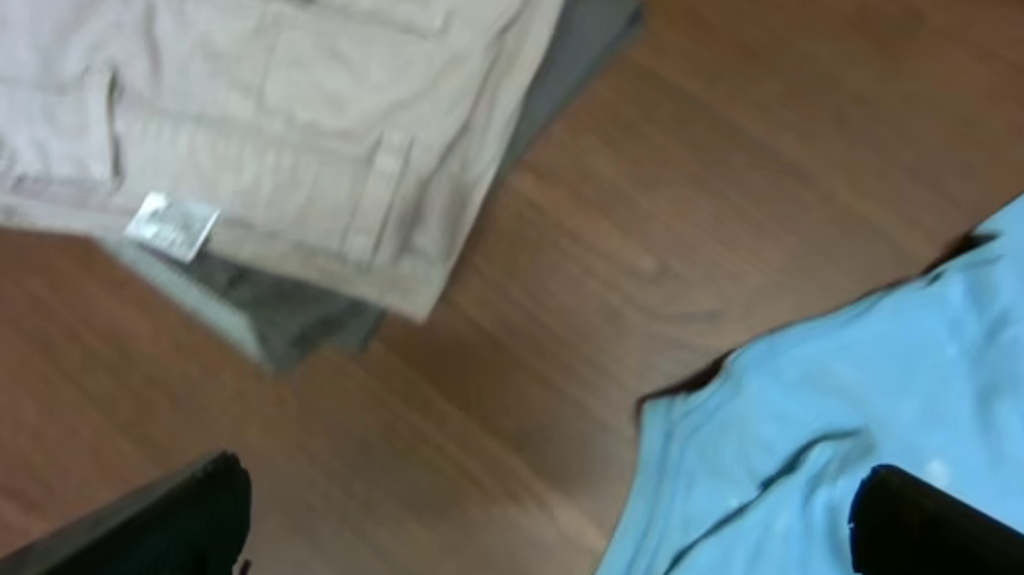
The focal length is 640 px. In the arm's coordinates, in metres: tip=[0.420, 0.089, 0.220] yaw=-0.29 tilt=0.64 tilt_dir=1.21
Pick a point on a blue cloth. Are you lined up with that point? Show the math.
Blue cloth: at (989, 379)
Spot straight below the gripper: (529, 412)
Offset right in the picture ≈ 0.233 m
Offset up in the picture ≈ 0.017 m
Picture right, in the arm's axes = (cos(yaw), sin(yaw)) = (cos(-0.29), sin(-0.29)) = (0.958, -0.286)
Picture up, in the arm's axes = (-sin(yaw), cos(yaw)) = (0.286, 0.958)
Move = offset right × picture right + offset up × picture up = 0.233 × (0.958, -0.286) + 0.017 × (0.286, 0.958) = (0.228, -0.050) m
Goal = tip + move = (0.420, 0.089) + (0.228, -0.050) = (0.648, 0.039) m
Length of the move = √(0.228² + (-0.050)²) = 0.233 m
Lined up (within 0.02 m)? 0.233 ≥ 0.02, so no
